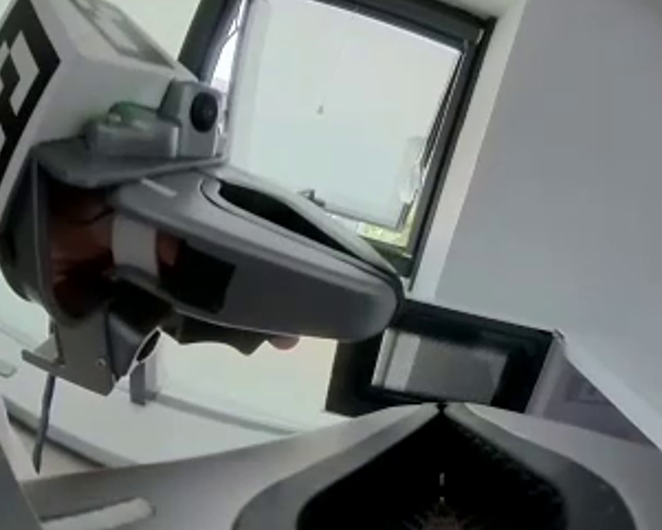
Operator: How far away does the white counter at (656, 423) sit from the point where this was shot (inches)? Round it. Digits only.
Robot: 8
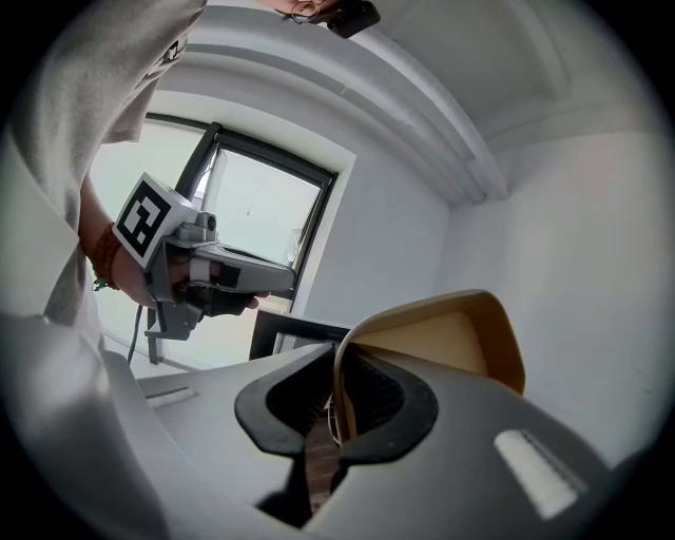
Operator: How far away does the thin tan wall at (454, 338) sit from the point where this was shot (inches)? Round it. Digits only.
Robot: 5
